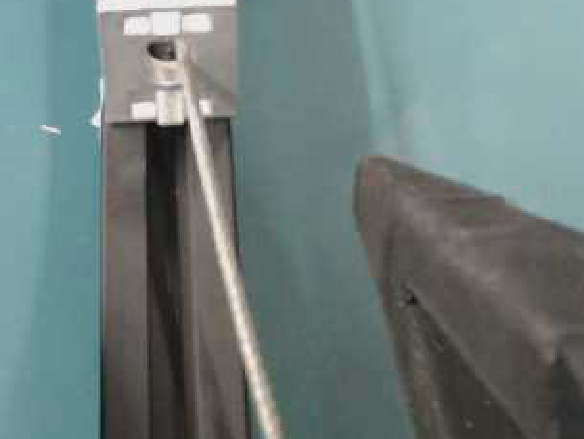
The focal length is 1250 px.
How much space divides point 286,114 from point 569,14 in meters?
0.062

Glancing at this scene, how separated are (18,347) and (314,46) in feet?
0.275

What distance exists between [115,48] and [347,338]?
0.069 meters

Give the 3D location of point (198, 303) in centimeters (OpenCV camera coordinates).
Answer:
(-1.3, 1.2, 17.2)

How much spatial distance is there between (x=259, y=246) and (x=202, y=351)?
0.054 metres

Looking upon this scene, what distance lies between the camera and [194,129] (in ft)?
0.605

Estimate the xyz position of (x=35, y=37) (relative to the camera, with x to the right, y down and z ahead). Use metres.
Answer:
(-0.051, -0.036, 0.241)

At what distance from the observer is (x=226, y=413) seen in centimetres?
16.4

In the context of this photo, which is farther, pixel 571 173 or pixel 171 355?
pixel 571 173

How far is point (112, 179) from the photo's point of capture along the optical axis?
7.19 inches

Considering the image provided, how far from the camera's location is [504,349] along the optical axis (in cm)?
9.0

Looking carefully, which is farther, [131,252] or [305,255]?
[305,255]

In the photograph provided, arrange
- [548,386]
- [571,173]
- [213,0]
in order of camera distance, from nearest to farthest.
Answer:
[548,386] < [213,0] < [571,173]

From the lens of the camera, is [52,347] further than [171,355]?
Yes

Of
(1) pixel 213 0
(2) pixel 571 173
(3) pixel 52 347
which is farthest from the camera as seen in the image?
(2) pixel 571 173

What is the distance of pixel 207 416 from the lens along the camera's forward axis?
16.3 cm

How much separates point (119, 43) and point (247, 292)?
61mm

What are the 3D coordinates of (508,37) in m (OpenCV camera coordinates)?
(0.042, -0.036, 0.248)

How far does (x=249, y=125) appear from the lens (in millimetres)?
234

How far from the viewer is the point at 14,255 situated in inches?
8.50

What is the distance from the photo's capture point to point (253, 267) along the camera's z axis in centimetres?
21.8

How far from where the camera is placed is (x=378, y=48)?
245mm

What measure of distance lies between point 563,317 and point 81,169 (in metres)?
0.153
